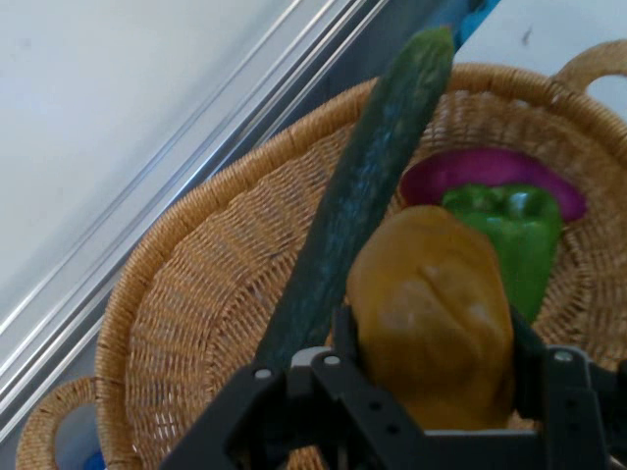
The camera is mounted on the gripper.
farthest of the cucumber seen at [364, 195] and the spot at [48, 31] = spot at [48, 31]
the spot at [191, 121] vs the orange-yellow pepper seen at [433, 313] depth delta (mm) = 402
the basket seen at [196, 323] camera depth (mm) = 438
